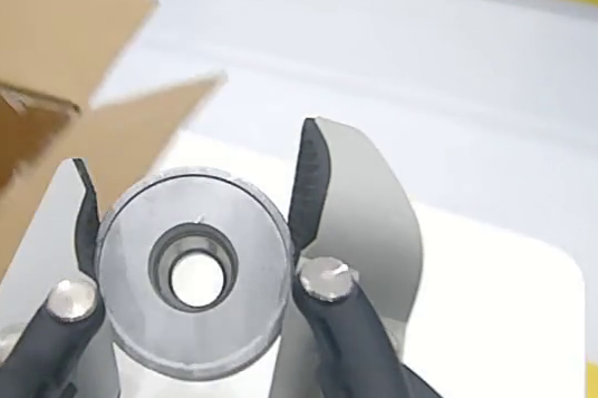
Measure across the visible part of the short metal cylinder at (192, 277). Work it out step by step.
True size ≈ 4.2 cm
Endpoints: (182, 379), (204, 169)
Size in the image = √((204 − 182)² + (379 − 169)²) = 211 px
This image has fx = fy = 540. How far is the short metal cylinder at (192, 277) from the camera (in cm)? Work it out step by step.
Depth = focal length × true size ÷ size in the image = 540 × 4.2 ÷ 211 = 10.7 cm
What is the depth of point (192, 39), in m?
1.785
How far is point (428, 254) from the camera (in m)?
0.458
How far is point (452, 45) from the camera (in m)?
1.758
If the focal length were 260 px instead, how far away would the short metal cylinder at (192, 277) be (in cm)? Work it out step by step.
Depth = focal length × true size ÷ size in the image = 260 × 4.2 ÷ 211 = 5.2 cm
